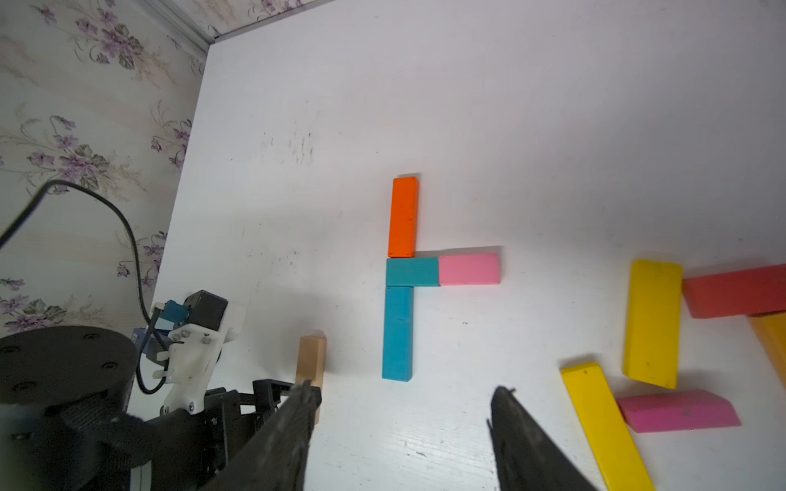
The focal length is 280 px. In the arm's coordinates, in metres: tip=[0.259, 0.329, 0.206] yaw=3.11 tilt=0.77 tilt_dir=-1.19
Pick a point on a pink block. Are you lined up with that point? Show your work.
Pink block: at (694, 410)
Spot straight below the gripper: (470, 344)
Offset right in the picture: about 0.152 m
Offset up in the picture: about -0.031 m
Picture right, in the arm's axes = (cos(yaw), sin(yaw)) = (cos(3.11), sin(3.11)) = (-1.000, 0.032)
Picture up, in the arm's axes = (-sin(yaw), cos(yaw)) = (-0.032, -1.000)
Move = offset right * picture right + offset up * picture up = 0.152 * (-1.000, 0.032) + (-0.031) * (-0.032, -1.000) = (-0.151, 0.036) m
New position = tip + move = (0.259, 0.329) + (-0.151, 0.036) = (0.108, 0.365) m
Distance to move = sqrt((-0.151)^2 + 0.036^2) = 0.155 m
Lined up (within 0.02 m)? 0.155 >= 0.02, so no
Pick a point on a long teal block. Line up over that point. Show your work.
Long teal block: at (397, 345)
Spot straight below the gripper: (470, 344)
Offset right in the picture: about -0.072 m
Offset up in the picture: about -0.002 m
Picture right, in the arm's axes = (cos(yaw), sin(yaw)) = (cos(3.11), sin(3.11)) = (-1.000, 0.032)
Picture up, in the arm's axes = (-sin(yaw), cos(yaw)) = (-0.032, -1.000)
Move = offset right * picture right + offset up * picture up = -0.072 * (-1.000, 0.032) + (-0.002) * (-0.032, -1.000) = (0.072, 0.000) m
New position = tip + move = (0.259, 0.329) + (0.072, 0.000) = (0.331, 0.329) m
Distance to move = sqrt(0.072^2 + 0.000^2) = 0.072 m
Lined up to begin with (within 0.02 m)? 0.072 >= 0.02, so no
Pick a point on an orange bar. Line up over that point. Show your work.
Orange bar: at (405, 185)
Spot straight below the gripper: (470, 344)
Offset right in the picture: about -0.063 m
Offset up in the picture: about 0.162 m
Picture right, in the arm's axes = (cos(yaw), sin(yaw)) = (cos(3.11), sin(3.11)) = (-1.000, 0.032)
Picture up, in the arm's axes = (-sin(yaw), cos(yaw)) = (-0.032, -1.000)
Move = offset right * picture right + offset up * picture up = -0.063 * (-1.000, 0.032) + 0.162 * (-0.032, -1.000) = (0.058, -0.164) m
New position = tip + move = (0.259, 0.329) + (0.058, -0.164) = (0.317, 0.165) m
Distance to move = sqrt(0.058^2 + (-0.164)^2) = 0.174 m
Lined up to begin with (within 0.02 m)? 0.174 >= 0.02, so no
